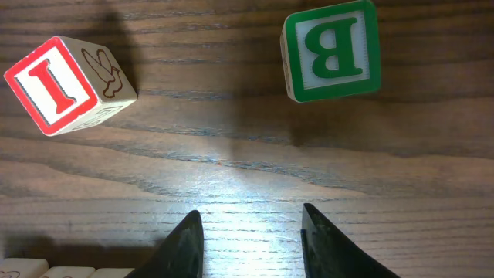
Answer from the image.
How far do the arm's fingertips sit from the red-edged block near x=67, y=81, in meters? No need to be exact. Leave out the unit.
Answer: 0.09
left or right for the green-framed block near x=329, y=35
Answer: right
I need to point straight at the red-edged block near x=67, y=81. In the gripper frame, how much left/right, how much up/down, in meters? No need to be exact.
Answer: left by 0.07, up by 0.05
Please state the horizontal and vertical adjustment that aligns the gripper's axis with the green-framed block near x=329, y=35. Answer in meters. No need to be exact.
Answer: right by 0.03, up by 0.07
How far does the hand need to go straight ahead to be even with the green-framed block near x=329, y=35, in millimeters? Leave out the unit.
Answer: 20
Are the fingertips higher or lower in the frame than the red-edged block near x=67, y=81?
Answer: lower
